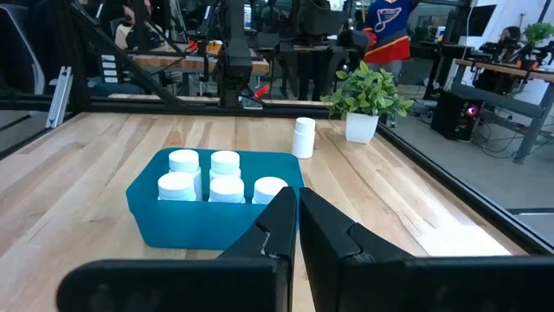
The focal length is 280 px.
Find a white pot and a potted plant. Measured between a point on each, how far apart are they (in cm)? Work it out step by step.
White pot: pixel (360, 122), depth ≈ 60.2 cm
Potted plant: pixel (366, 99), depth ≈ 58.0 cm
Gap in the image plane ≈ 4.6 cm
Depth gap = 60.2 - 58.0 = 2.2 cm
Straight-line distance = sqrt(gap in the image plane^2 + depth gap^2) = sqrt(4.6^2 + 2.2^2) = 5.1 cm
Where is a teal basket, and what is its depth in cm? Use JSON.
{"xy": [202, 224], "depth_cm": 28.3}
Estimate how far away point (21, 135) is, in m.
0.537
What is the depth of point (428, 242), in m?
0.346
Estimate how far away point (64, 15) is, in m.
0.591
